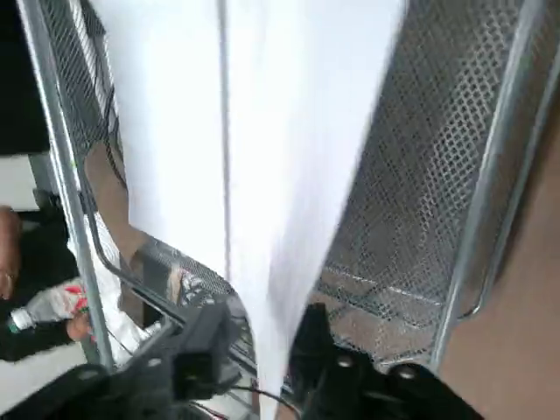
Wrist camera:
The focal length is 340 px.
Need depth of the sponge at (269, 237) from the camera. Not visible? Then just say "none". none
